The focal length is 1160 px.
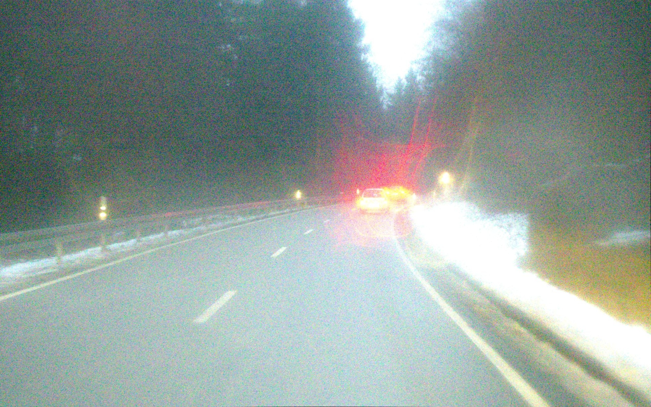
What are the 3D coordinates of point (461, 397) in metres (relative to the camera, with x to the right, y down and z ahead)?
(1.05, 1.49, 8.80)

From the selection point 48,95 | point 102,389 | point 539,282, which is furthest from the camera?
point 48,95

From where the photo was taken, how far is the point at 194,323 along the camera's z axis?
13.4 metres

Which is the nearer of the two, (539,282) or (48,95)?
(539,282)

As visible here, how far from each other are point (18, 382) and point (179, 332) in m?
3.37

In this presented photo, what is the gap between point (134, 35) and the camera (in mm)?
43226

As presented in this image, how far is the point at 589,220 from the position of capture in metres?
14.0

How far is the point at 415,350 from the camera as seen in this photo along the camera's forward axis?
36.7 feet

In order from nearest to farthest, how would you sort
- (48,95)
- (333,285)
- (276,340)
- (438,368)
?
(438,368)
(276,340)
(333,285)
(48,95)

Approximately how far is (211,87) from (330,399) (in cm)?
5061

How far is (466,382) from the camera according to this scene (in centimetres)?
923

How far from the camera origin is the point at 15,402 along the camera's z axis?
8.52 m

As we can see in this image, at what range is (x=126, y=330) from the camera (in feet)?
42.3

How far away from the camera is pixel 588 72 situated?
1244 inches

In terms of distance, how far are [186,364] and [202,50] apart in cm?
5067

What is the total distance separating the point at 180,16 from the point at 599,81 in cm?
2913

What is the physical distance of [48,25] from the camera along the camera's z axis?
3765 centimetres

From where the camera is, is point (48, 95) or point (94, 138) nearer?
point (48, 95)

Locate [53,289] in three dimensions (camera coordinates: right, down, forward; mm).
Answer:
(-4101, 1361, 17658)

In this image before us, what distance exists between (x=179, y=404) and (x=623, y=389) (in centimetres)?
324

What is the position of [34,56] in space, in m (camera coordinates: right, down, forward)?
(-9.52, -4.68, 38.33)

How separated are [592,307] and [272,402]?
5.58m

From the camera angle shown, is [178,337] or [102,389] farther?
[178,337]
